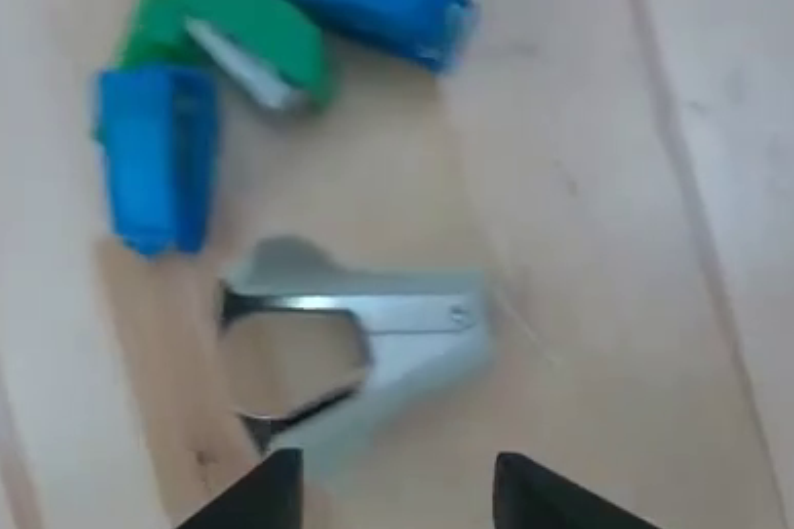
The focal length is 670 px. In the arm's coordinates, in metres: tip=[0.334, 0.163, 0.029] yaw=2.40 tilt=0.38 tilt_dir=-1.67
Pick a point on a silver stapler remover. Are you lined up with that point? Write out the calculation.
Silver stapler remover: pixel (415, 312)
Where the gripper would land: (428, 438)
Error right in the image ≈ -0.002 m
Error up in the image ≈ 0.027 m
Image right, in the arm's axes = (cos(yaw), sin(yaw)) = (cos(2.40), sin(2.40)) = (-0.737, 0.675)
Image up, in the arm's axes = (-sin(yaw), cos(yaw)) = (-0.675, -0.737)
Move = error right · image right + error up · image up = -0.002 · (-0.737, 0.675) + 0.027 · (-0.675, -0.737) = (-0.017, -0.021) m
Target = tip + move = (0.334, 0.163) + (-0.017, -0.021) = (0.317, 0.142) m
Distance to move = √((-0.017)² + (-0.021)²) = 0.027 m
Lined up (within 0.02 m)? 0.027 ≥ 0.02, so no
